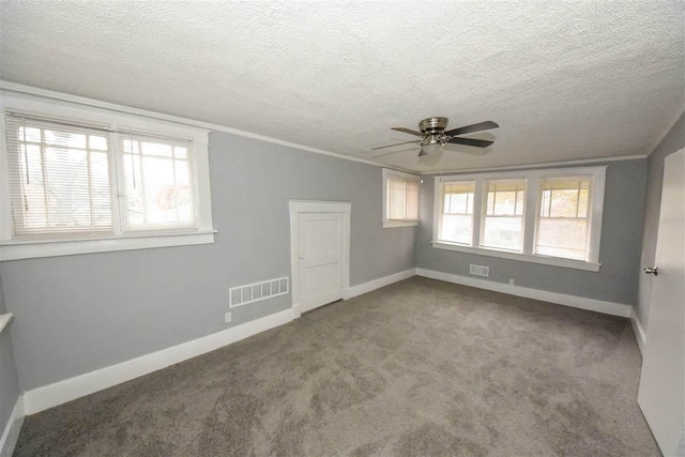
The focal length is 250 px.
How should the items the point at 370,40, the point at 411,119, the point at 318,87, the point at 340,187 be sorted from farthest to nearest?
the point at 340,187, the point at 411,119, the point at 318,87, the point at 370,40

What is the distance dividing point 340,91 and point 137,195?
2.07 m

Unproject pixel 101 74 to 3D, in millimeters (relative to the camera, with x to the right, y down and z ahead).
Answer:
(-1597, -1020, 1684)

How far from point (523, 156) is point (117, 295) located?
17.4 ft

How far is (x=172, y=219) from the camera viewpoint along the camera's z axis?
2.58 m

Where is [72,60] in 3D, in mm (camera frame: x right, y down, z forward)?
(-1616, -1005, 1521)

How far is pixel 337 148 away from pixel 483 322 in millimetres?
3245

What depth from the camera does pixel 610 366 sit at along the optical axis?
264cm

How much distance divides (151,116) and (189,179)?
0.63 m

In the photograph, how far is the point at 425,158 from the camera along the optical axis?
4188mm

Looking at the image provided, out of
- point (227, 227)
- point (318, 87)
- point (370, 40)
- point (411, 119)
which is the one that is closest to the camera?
point (370, 40)

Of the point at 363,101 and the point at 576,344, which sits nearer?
the point at 363,101

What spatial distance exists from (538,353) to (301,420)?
2.69 metres

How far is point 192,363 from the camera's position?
2.65 meters

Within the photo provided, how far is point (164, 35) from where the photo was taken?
1.28 metres

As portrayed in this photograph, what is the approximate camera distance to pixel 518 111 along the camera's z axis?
7.06 feet

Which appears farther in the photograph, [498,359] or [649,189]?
[649,189]

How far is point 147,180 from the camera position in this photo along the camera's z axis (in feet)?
7.90

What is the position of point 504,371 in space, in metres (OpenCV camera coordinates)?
(1.62, 1.44, 2.55)

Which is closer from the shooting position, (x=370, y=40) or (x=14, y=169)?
(x=370, y=40)

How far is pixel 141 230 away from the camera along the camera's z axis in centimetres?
240

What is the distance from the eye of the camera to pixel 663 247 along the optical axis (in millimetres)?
2057

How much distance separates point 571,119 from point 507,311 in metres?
2.90
